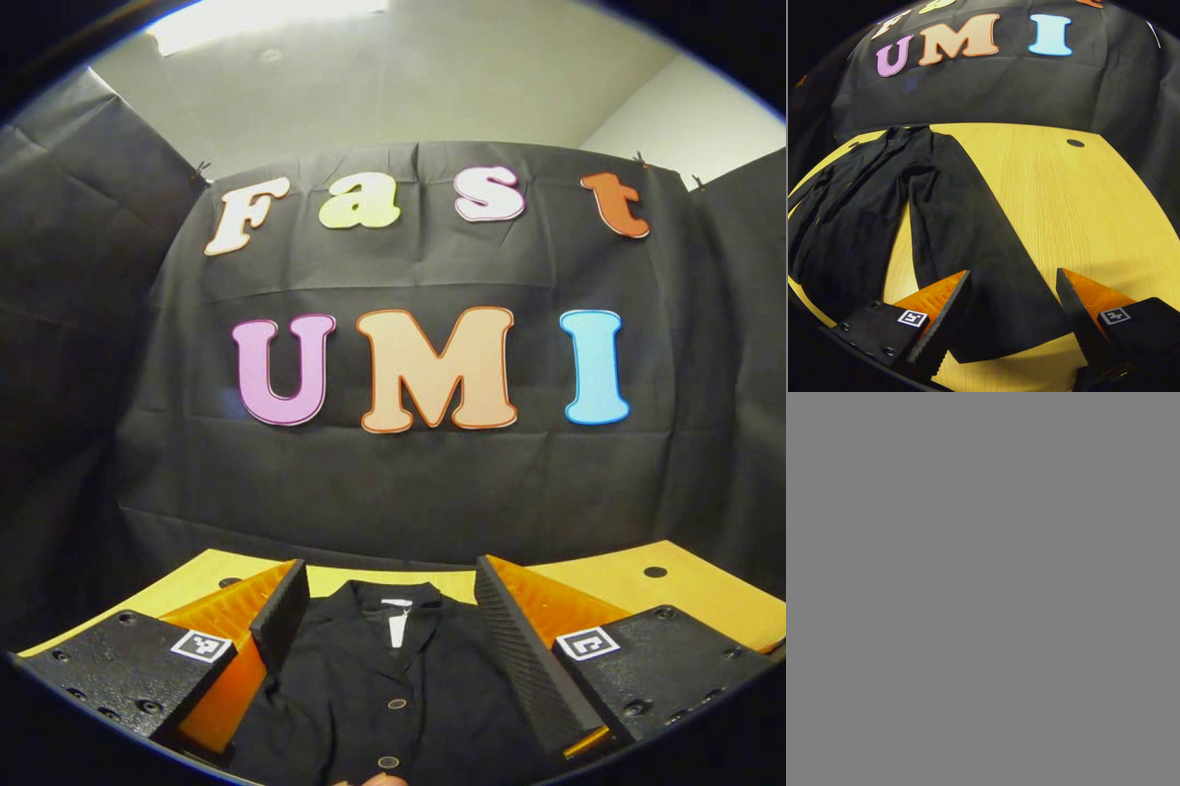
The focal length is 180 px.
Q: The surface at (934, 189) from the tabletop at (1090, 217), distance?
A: About 26.7cm.
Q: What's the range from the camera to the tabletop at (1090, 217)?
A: About 24.1cm.
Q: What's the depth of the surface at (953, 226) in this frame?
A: About 24.3cm.
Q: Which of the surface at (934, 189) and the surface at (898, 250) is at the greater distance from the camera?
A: The surface at (934, 189).
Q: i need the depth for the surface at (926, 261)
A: About 20.1cm.
